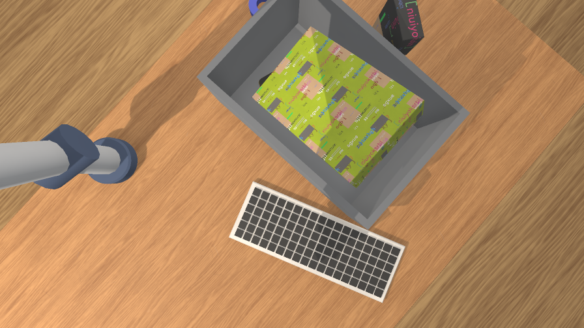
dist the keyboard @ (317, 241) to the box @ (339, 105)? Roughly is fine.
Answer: About 13 inches.
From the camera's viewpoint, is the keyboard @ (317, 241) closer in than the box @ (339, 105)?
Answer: no
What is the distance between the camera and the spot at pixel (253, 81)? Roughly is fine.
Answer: 27 inches, roughly.
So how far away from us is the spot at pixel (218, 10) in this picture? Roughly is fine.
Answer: Roughly 27 inches.
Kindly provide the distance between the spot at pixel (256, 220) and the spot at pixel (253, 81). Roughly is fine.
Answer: Best guess: 12 inches.
